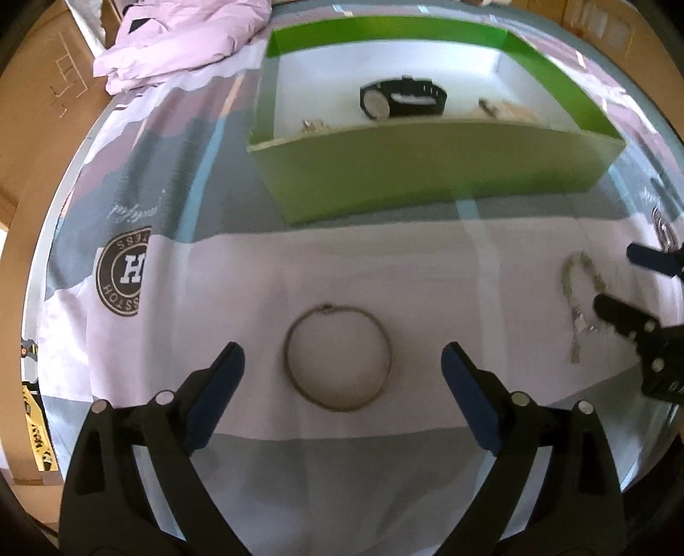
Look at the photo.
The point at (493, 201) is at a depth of 16.1 cm.
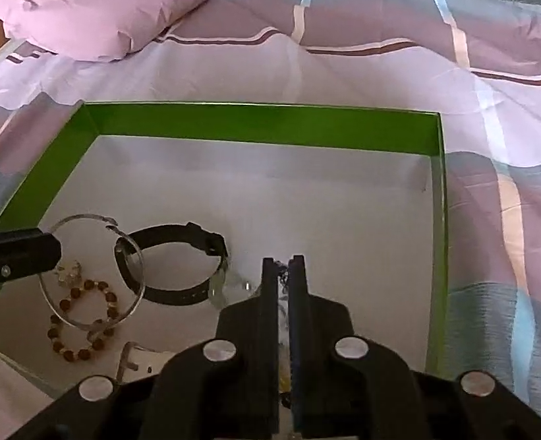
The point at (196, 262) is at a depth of 27.6 cm.
